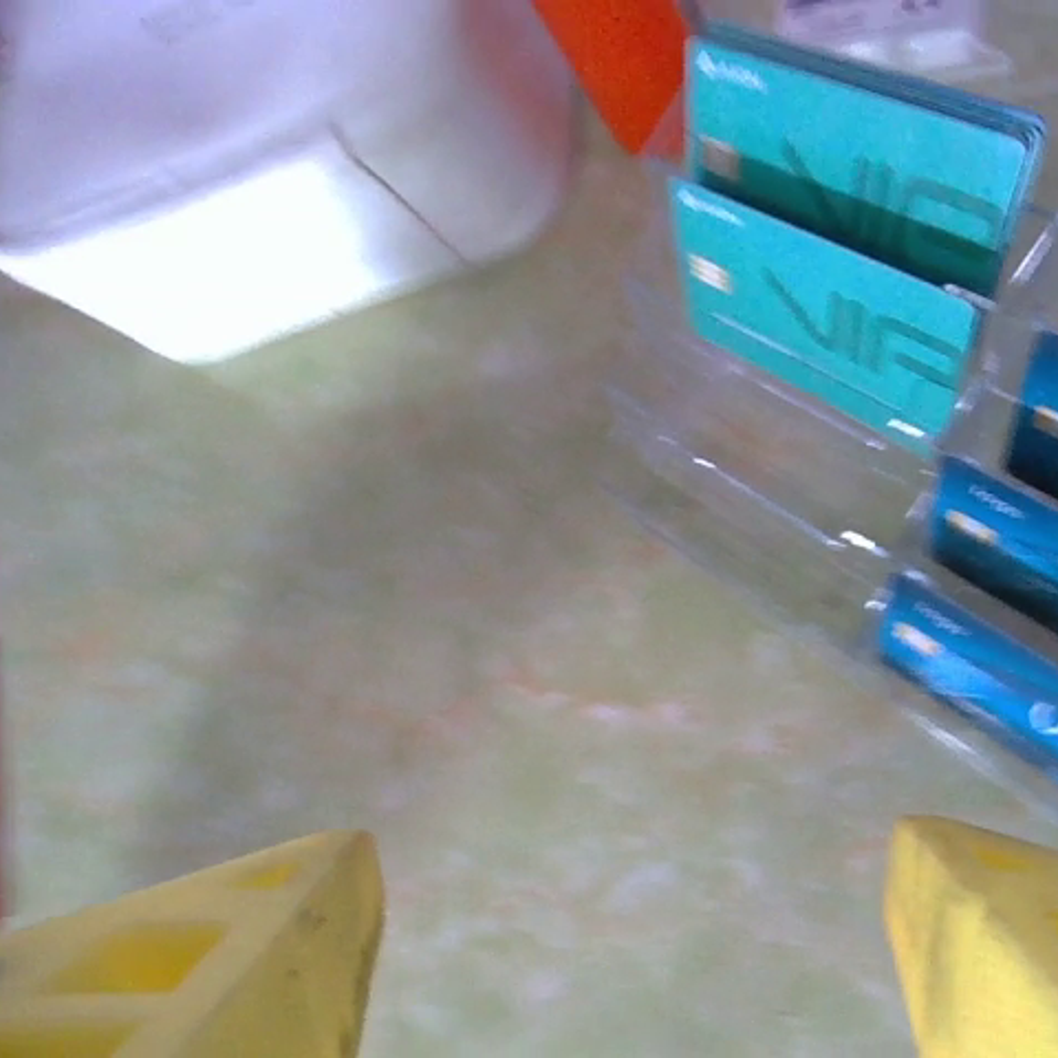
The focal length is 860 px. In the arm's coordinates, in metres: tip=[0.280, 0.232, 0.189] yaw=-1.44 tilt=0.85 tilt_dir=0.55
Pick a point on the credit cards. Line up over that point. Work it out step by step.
Credit cards: at (843, 232)
Going straight down, the gripper lands at: (895, 832)
Error right in the picture ≈ 0.019 m, ignoring height (the point only appears left of the landing spot because of the viewpoint)
Error up in the picture ≈ 0.136 m
Picture right, in the arm's axes = (cos(yaw), sin(yaw)) = (cos(-1.44), sin(-1.44)) = (0.130, -0.991)
Picture up, in the arm's axes = (-sin(yaw), cos(yaw)) = (0.991, 0.130)
Move = error right × picture right + error up × picture up = 0.019 × (0.130, -0.991) + 0.136 × (0.991, 0.130) = (0.137, -0.001) m
New position = tip + move = (0.280, 0.232) + (0.137, -0.001) = (0.417, 0.231) m
Distance to move = √(0.137² + (-0.001)²) = 0.137 m
Already lined up (within 0.02 m)? 0.137 ≥ 0.02, so no
